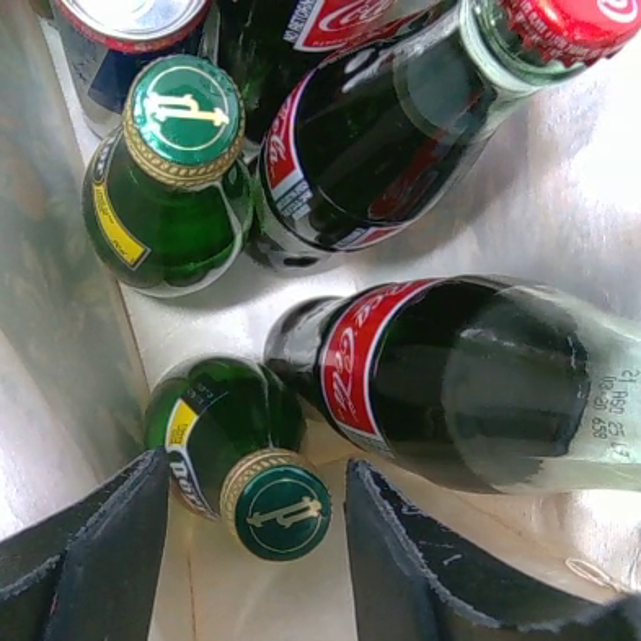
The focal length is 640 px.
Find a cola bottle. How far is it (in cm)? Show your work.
Pixel: (491, 384)
Edges: (528, 492), (553, 289)
Span in pixels = sqrt((553 - 528)^2 + (492 - 289)^2) = 205 px
Actual span ≈ 4.9 cm
Distance = focal length * actual span / span in pixels = 640 * 4.9 / 205 = 15.3 cm
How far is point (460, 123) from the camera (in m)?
0.144
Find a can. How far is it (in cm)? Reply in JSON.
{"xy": [111, 36], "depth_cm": 19.2}
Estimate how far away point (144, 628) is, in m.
0.126
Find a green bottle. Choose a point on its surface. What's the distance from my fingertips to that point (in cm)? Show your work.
Where the fingertips would meet: at (256, 471), depth ≈ 14.9 cm
Green bottle: at (224, 416), depth ≈ 21.2 cm
Forward = object depth - fingertip depth = 21.2 - 14.9 = 6.3 cm
Right of the fingertips ≈ -1.3 cm
Down from the fingertips ≈ -1.1 cm
Total distance = sqrt(forward^2 + right^2 + down^2) = sqrt(6.3^2 + (-1.3)^2 + (-1.1)^2) = 6.5 cm
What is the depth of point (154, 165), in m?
0.151
